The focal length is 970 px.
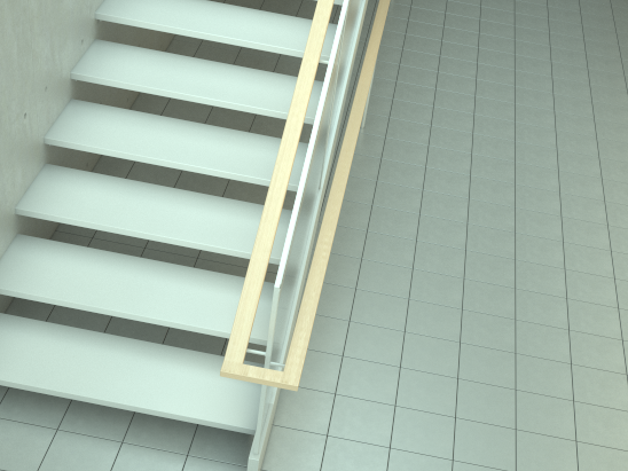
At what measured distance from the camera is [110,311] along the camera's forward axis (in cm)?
493

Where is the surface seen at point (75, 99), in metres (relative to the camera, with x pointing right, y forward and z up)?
(-1.42, 6.08, 0.77)

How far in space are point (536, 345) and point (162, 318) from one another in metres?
2.21

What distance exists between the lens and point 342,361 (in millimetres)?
5333

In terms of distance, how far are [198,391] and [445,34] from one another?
5.45m

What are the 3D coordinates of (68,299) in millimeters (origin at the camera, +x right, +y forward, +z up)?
(-1239, 4946, -324)

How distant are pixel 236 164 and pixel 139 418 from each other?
5.27 feet

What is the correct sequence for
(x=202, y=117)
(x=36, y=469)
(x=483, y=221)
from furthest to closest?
(x=202, y=117), (x=483, y=221), (x=36, y=469)

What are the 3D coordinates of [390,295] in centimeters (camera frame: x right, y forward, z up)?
(45, 591, -36)

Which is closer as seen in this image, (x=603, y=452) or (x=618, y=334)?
(x=603, y=452)

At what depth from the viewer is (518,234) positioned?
6.67 meters

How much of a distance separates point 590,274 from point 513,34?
3700 mm

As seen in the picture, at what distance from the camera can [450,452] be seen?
15.9 feet

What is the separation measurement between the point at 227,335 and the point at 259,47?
205 cm

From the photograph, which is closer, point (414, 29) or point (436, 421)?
point (436, 421)

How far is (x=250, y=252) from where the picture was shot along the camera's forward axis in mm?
5222

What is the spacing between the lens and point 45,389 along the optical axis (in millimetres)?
4612

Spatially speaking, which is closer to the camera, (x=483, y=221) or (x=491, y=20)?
(x=483, y=221)

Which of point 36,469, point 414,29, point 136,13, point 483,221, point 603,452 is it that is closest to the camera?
point 36,469

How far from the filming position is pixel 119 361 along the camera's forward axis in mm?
4837

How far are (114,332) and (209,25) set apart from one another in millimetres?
2072

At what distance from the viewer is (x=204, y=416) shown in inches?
181

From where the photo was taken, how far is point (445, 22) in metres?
9.52
